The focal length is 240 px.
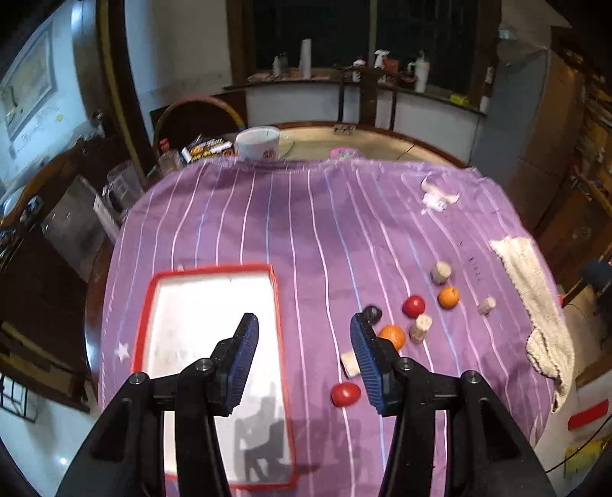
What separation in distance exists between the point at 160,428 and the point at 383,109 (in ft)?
5.65

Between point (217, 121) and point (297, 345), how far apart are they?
167.6 cm

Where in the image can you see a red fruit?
(345, 394)

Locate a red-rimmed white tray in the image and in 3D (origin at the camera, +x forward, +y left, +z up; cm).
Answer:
(214, 291), at (33.7, 13.7, -5.1)

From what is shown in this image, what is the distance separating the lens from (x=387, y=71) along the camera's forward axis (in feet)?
3.50

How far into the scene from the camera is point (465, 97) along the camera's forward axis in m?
1.15

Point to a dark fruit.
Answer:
[373, 314]

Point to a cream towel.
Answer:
(536, 306)

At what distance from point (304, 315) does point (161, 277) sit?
0.23 meters

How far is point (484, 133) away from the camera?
122.0 centimetres

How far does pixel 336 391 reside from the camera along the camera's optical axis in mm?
229

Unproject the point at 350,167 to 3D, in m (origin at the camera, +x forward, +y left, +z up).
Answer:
(0.550, -0.114, 0.225)

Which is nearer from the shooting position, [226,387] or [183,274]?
[226,387]

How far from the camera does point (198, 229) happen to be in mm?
395

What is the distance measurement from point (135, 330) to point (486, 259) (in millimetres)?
647

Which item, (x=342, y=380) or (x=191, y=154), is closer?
(x=342, y=380)

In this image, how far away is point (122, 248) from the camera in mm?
350

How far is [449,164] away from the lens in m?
0.70

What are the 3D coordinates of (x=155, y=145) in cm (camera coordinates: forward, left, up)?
(143.6, 118.6, 88.7)

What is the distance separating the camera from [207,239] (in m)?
0.38

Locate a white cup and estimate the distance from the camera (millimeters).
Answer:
(257,143), 457 millimeters

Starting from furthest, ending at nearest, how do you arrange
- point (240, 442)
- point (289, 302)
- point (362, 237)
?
point (362, 237) → point (289, 302) → point (240, 442)

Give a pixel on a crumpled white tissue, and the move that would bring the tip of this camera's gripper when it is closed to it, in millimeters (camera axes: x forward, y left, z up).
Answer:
(436,197), offset (346, -308, 176)
